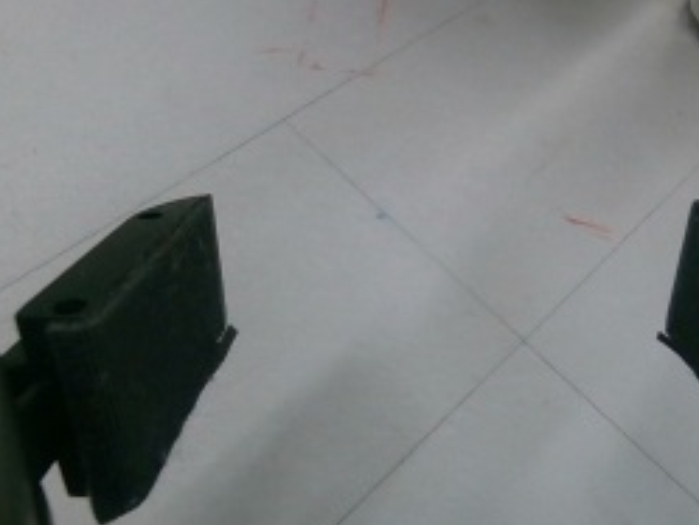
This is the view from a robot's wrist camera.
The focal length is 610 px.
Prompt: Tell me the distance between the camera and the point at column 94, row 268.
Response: Looks like 8.5 cm.

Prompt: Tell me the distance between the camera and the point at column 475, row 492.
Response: Looks like 12.9 cm.

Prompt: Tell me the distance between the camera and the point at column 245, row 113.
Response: Looks like 18.1 cm.

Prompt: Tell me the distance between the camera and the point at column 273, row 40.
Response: Looks like 19.7 cm.

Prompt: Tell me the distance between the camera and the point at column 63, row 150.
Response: Looks like 17.2 cm.

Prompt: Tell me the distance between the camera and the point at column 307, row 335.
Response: Looks like 14.7 cm.

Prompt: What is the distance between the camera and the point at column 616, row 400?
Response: About 14.0 cm.

